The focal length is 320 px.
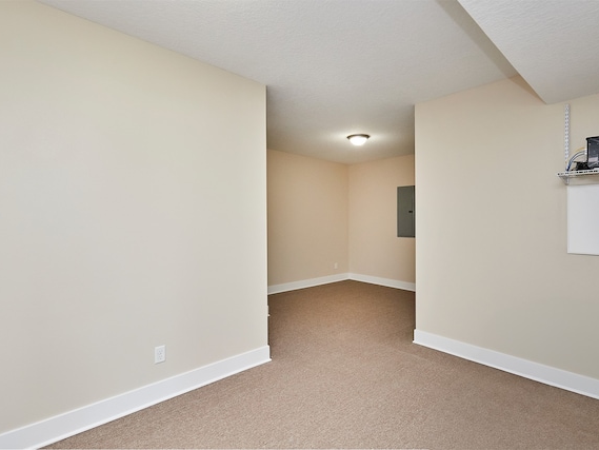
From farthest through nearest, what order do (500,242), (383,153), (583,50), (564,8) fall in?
1. (383,153)
2. (500,242)
3. (583,50)
4. (564,8)

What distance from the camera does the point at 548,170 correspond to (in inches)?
102

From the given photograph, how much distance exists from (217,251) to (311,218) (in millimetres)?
3776

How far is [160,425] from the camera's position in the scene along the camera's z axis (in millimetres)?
2009

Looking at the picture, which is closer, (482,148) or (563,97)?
(563,97)

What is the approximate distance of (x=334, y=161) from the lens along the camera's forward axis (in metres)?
6.67

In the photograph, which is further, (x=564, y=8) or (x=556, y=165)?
(x=556, y=165)

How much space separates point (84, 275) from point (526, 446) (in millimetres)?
2822

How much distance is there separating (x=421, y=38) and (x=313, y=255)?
4.59 meters

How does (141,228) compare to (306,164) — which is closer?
(141,228)

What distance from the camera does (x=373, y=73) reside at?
274 cm

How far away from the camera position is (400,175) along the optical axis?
6.18 meters

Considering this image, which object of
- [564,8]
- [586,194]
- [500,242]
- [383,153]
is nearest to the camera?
[564,8]

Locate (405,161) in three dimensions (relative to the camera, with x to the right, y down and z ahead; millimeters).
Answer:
(2016, -1197, 6100)

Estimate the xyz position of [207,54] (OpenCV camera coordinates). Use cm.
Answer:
(-70, -129, 241)

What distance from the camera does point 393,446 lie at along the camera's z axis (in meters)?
1.84

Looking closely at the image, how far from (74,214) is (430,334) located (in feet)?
10.8

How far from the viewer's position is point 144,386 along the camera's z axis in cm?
223

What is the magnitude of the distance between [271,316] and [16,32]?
12.1ft

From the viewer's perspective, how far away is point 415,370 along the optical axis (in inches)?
110

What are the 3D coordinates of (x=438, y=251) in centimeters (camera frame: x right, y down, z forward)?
(142, 27, 328)

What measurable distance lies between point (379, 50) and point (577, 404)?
9.48ft

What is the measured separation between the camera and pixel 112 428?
77.9 inches
